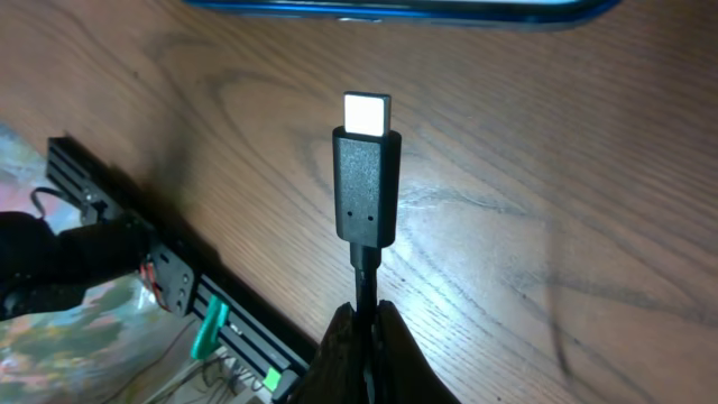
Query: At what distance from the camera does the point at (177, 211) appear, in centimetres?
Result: 39.9cm.
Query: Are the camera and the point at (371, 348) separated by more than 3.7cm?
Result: Yes.
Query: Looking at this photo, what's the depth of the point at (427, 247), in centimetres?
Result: 26.9cm.
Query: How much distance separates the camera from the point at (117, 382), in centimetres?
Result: 150.0cm.
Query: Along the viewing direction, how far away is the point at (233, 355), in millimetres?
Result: 381mm.
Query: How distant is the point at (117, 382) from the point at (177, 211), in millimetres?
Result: 1550mm.
